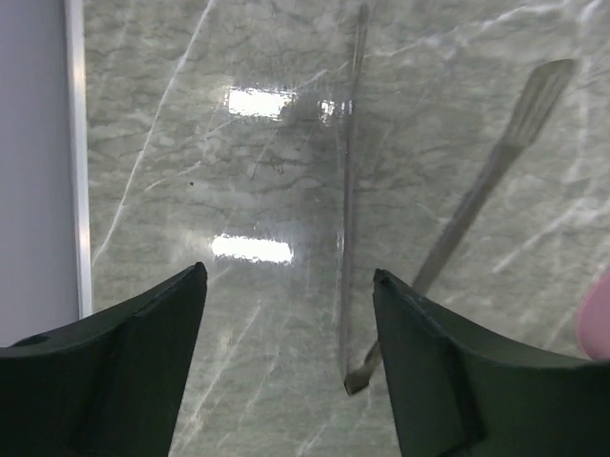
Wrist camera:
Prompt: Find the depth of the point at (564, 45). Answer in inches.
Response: It's about 9.6 in away.

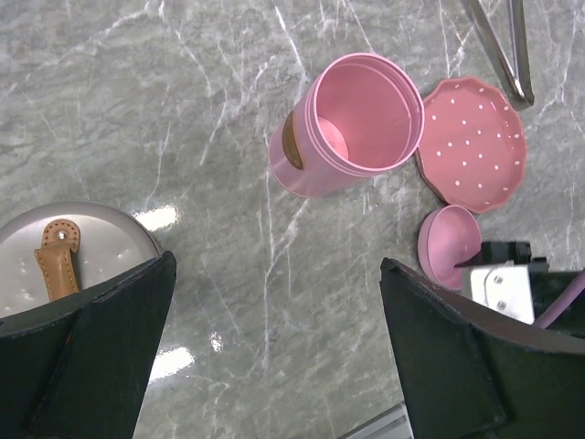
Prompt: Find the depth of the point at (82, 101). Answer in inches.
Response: It's about 14.8 in away.

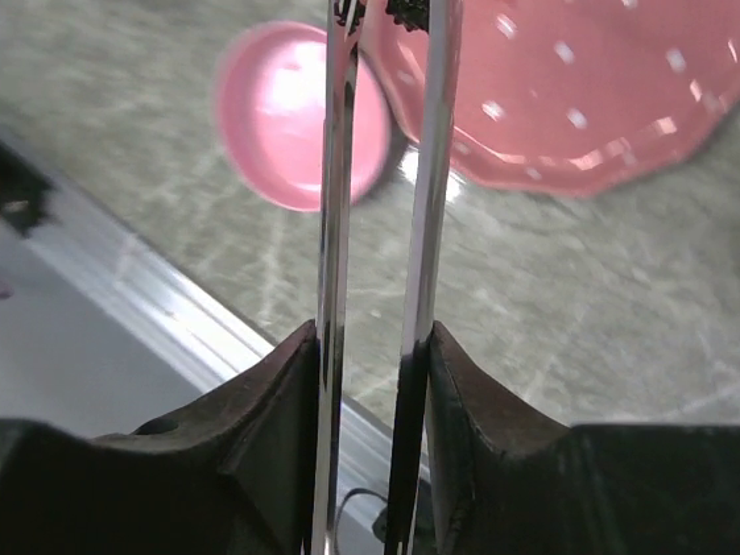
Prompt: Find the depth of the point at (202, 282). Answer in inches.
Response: It's about 16.9 in away.

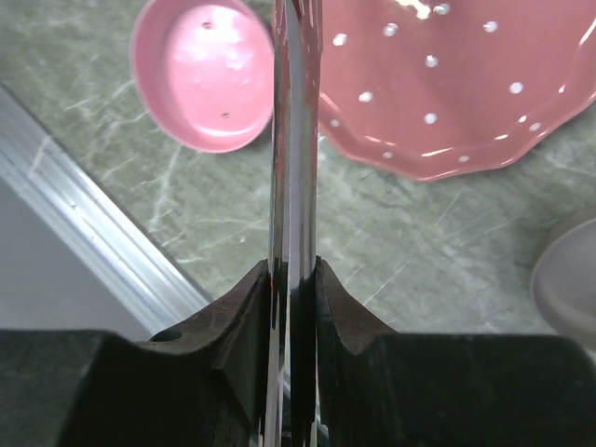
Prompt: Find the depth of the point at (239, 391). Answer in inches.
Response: It's about 2.9 in away.

